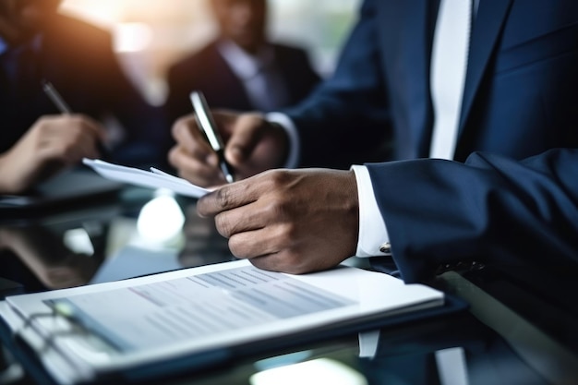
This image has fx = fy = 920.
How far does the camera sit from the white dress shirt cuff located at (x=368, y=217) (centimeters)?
From the lens, the white dress shirt cuff located at (x=368, y=217) is about 65.6 cm away.
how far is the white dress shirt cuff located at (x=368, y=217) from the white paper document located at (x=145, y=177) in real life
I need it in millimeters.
distance from the white paper document located at (x=145, y=177) to the white dress shirt cuff located at (x=368, y=217) is roughly 171 mm
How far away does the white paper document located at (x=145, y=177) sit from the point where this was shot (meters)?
The white paper document located at (x=145, y=177) has a depth from the camera of 0.691 m.
